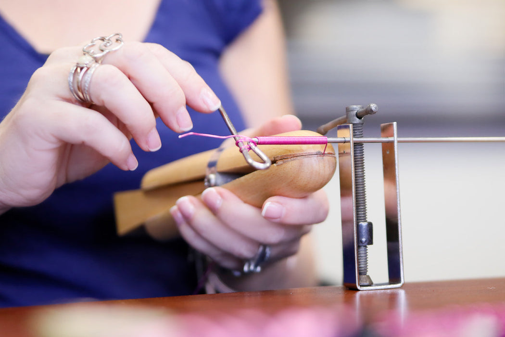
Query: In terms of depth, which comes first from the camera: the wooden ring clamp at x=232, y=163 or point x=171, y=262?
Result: The wooden ring clamp at x=232, y=163.
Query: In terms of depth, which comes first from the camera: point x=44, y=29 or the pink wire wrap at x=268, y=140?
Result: The pink wire wrap at x=268, y=140.
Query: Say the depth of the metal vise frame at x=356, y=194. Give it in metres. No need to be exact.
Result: 0.37 metres.
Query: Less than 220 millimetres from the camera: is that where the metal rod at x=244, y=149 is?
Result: Nope.
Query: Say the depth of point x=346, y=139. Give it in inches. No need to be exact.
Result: 15 inches.
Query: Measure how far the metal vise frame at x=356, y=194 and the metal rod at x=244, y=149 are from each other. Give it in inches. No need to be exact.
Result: 3 inches.
